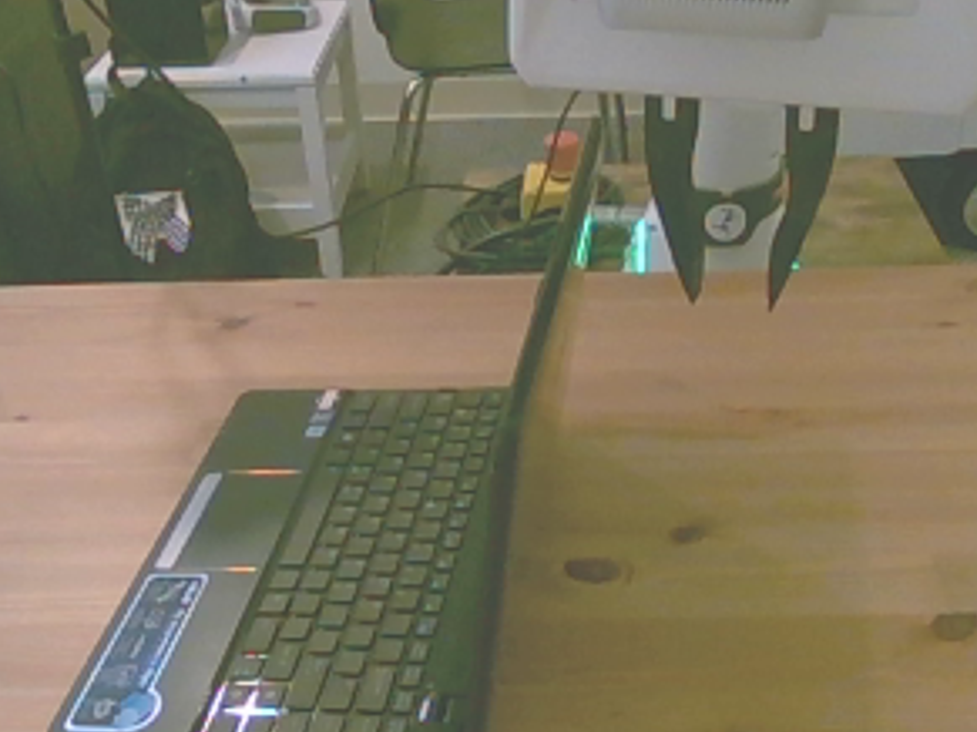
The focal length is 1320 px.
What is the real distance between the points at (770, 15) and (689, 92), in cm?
5.1
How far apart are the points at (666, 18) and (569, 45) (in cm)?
4.5
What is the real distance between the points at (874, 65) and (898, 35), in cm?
1.5
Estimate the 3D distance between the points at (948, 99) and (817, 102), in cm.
5.3
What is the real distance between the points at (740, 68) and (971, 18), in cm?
9.2
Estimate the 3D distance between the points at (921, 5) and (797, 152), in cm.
8.0
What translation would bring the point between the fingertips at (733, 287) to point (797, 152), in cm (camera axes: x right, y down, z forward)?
1.9, -5.3, -5.3
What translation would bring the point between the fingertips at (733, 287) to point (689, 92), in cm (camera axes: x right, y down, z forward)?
-2.6, -8.0, -4.7
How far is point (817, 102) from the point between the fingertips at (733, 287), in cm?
10.1
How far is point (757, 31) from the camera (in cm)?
53.2
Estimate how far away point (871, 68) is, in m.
0.523
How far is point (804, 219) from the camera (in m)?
0.571
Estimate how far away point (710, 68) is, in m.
0.546
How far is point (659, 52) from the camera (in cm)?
55.0
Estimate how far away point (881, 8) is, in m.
0.511
